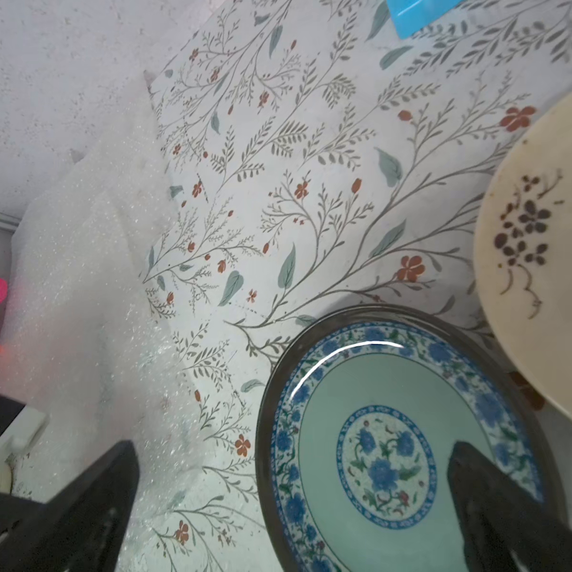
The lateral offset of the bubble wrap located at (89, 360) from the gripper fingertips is 266mm left.
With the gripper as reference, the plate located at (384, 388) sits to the right.
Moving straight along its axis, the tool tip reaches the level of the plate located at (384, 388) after 73mm.
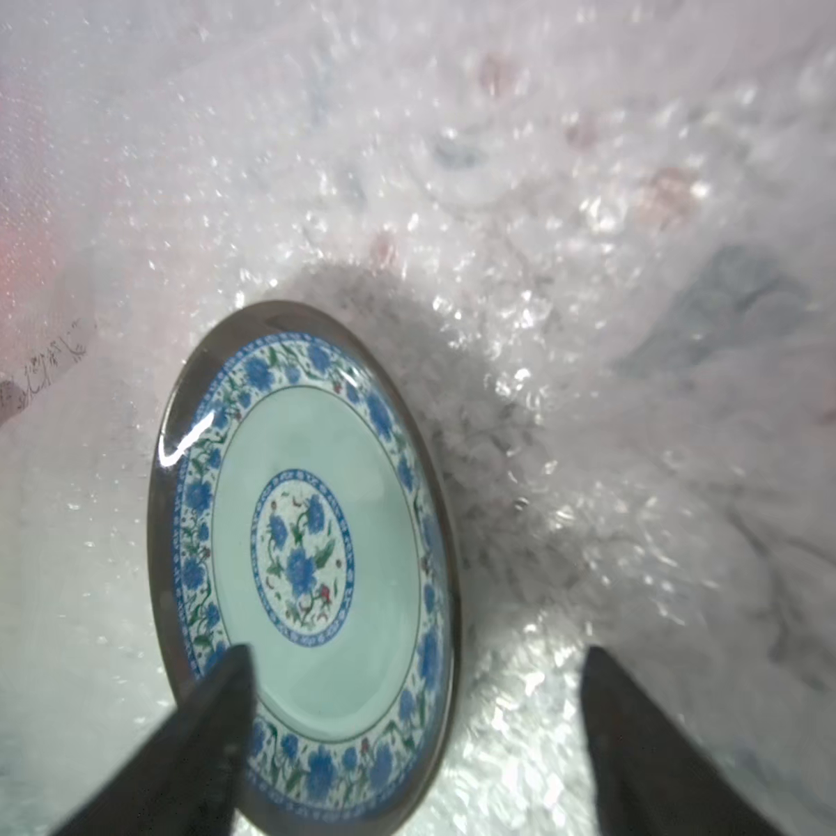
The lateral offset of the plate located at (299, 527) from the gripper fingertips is 42mm left.
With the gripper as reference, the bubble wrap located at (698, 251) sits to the right.
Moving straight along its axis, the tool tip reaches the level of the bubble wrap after 34mm.
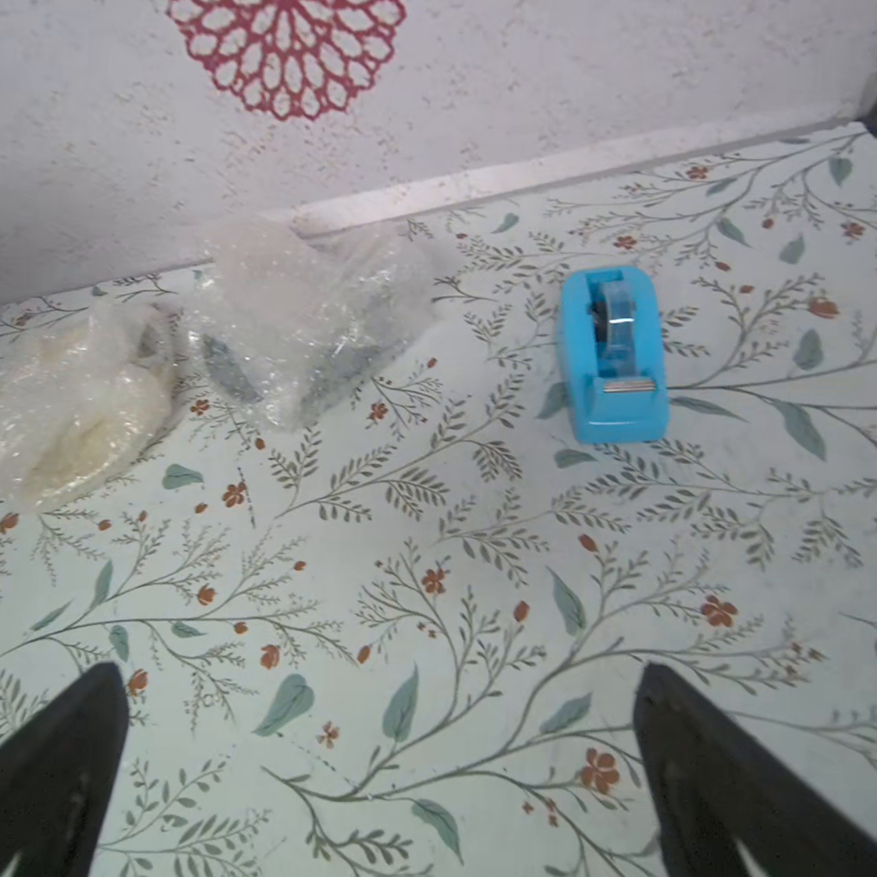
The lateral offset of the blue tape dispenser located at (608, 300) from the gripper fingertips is 129mm right.
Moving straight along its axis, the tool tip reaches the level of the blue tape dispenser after 234mm.
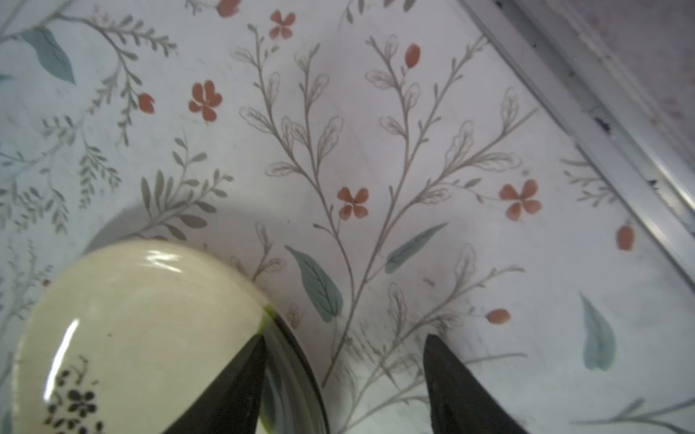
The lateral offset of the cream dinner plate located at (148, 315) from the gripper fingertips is 91mm left.
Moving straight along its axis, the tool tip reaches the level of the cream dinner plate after 17mm.
